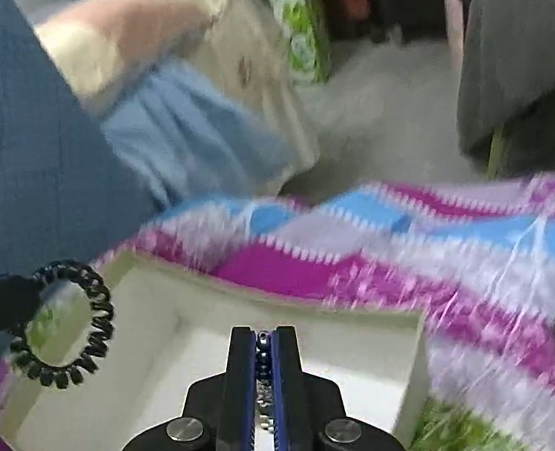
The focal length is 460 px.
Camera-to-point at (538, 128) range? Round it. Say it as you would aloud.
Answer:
twenty-nine inches
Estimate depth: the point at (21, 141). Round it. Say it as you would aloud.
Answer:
thirteen inches
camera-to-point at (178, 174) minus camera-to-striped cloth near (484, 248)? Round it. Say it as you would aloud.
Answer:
six inches
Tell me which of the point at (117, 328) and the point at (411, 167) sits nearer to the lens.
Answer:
the point at (117, 328)
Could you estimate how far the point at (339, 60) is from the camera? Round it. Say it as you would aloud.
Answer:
sixty-one inches
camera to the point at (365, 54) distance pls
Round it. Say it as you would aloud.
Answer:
sixty inches
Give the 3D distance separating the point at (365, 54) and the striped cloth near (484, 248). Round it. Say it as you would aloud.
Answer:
fifty-two inches
